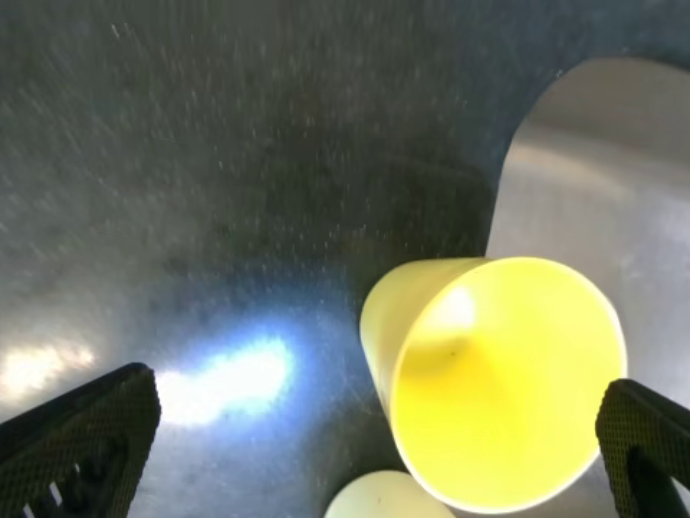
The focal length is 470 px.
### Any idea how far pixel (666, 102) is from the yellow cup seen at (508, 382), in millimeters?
around 172 millimeters

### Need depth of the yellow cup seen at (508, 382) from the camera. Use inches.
around 7.2 inches

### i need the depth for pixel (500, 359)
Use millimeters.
around 190 millimeters

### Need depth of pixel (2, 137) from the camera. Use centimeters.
around 16.8 centimeters

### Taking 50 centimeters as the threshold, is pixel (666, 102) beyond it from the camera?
no

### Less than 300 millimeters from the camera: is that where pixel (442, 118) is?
yes

